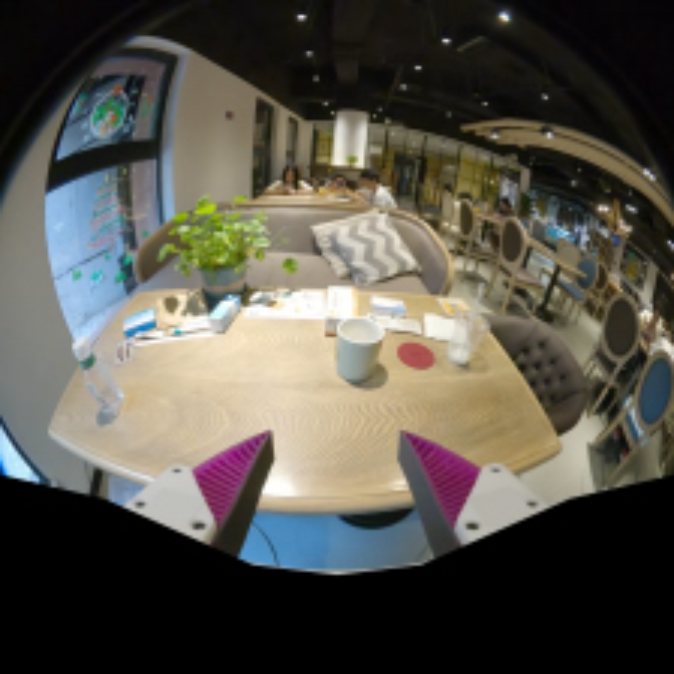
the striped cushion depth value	135.3cm
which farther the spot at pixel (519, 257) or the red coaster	the spot at pixel (519, 257)
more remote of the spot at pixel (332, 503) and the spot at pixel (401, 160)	the spot at pixel (401, 160)
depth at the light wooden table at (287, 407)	43.8cm
